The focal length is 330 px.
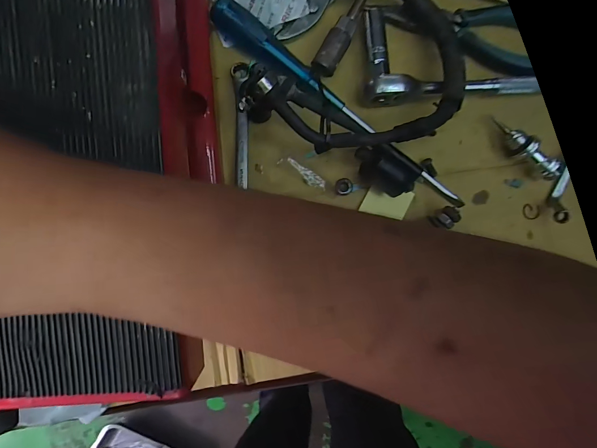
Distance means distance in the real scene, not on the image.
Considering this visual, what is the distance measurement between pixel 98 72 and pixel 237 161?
166 millimetres

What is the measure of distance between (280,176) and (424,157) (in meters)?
0.145

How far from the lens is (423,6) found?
0.298 m

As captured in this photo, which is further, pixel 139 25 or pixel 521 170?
pixel 521 170

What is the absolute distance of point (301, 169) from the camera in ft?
1.034

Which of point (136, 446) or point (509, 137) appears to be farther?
point (136, 446)

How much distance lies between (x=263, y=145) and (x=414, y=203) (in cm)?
16.0

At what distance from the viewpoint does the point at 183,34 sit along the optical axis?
27.5 centimetres

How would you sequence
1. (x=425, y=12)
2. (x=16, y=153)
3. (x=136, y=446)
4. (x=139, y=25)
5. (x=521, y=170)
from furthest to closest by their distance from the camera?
(x=136, y=446) > (x=521, y=170) > (x=425, y=12) > (x=139, y=25) > (x=16, y=153)

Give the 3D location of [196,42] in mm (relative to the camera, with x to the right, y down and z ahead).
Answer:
(-85, -151, 276)

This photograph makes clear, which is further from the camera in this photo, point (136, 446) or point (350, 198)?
point (136, 446)

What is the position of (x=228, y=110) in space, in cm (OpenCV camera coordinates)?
(-6.7, -10.8, 31.8)

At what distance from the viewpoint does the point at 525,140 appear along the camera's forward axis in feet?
1.043

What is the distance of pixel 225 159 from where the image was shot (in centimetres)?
31.8

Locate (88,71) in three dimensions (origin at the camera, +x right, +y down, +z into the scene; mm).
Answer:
(-98, -71, 156)

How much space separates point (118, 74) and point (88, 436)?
1.225 meters

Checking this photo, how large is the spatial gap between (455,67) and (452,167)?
0.095m

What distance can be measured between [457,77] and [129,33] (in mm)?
274

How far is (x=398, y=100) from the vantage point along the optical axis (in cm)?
31.4

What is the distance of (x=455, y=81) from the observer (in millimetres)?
304

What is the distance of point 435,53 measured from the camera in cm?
32.1

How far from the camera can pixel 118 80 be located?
15.5cm

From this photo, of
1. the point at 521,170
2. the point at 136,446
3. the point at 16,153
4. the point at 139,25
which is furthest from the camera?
the point at 136,446
